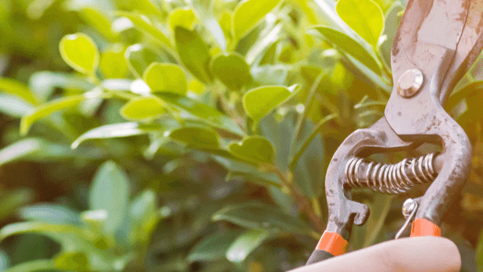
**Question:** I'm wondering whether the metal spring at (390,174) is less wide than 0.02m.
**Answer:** yes

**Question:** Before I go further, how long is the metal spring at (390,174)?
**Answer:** I'd say 0.031m.

